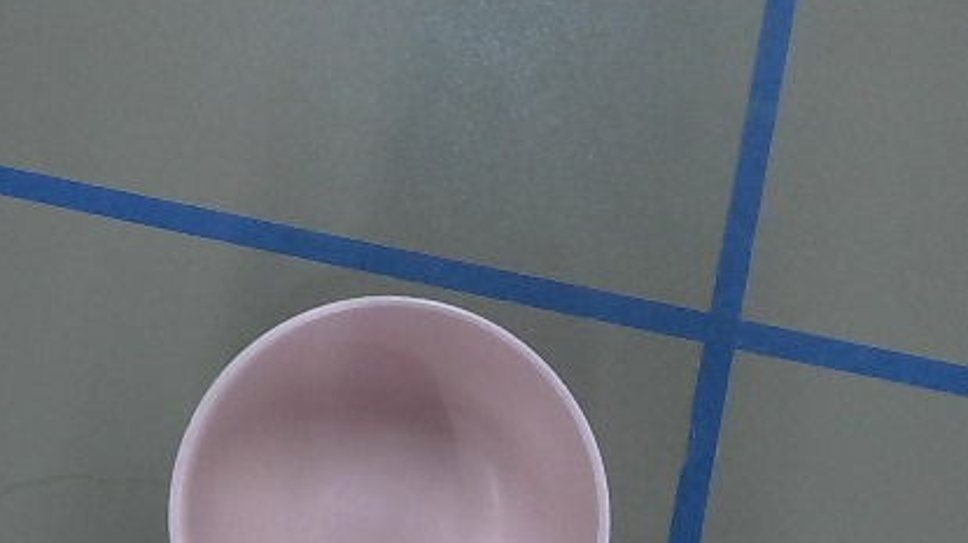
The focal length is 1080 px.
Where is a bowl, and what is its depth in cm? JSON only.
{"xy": [388, 492], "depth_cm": 35.6}
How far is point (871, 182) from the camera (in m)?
0.362
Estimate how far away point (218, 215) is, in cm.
37.0
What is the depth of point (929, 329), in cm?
35.5
